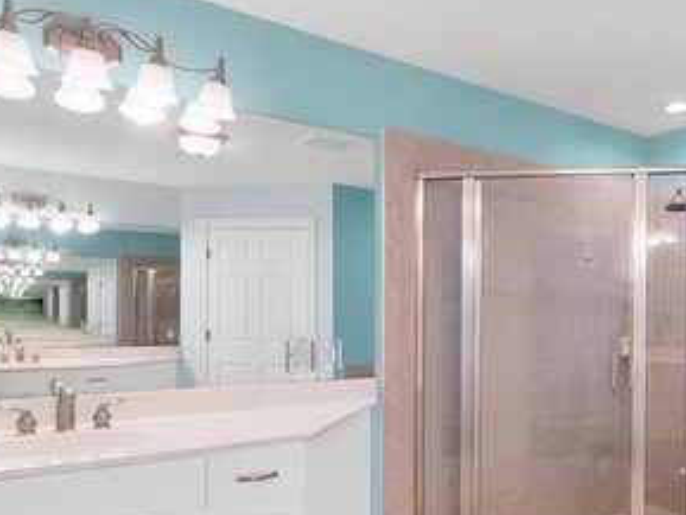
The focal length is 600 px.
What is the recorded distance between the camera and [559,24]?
232 centimetres

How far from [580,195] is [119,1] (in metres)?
2.02

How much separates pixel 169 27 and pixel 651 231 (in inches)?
82.2

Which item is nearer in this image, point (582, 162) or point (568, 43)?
point (568, 43)

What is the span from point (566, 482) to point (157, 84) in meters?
2.50

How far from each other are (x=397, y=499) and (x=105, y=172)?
1687 millimetres

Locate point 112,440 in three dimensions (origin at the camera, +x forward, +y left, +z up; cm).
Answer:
(185, 64, -54)

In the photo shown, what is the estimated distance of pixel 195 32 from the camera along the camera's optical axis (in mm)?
2377

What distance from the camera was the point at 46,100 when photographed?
219 cm

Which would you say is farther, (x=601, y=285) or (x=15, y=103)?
(x=601, y=285)

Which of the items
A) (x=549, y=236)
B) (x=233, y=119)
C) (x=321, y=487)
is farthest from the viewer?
(x=549, y=236)

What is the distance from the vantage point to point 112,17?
2.26m

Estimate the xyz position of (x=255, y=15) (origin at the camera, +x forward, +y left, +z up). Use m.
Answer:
(2.47, 0.29, 0.88)

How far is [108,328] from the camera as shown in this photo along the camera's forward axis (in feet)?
7.31

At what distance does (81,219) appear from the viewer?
2.26 meters

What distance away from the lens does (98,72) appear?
6.78ft

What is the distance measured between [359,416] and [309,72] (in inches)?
54.3

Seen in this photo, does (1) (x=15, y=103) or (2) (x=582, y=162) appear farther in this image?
(2) (x=582, y=162)

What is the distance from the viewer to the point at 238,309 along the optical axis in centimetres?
238

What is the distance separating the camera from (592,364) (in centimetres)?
279

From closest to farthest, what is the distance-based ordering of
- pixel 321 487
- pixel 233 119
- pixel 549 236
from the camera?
1. pixel 321 487
2. pixel 233 119
3. pixel 549 236

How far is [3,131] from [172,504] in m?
1.27

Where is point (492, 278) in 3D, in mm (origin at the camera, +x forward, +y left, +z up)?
(2790, -725, -107)
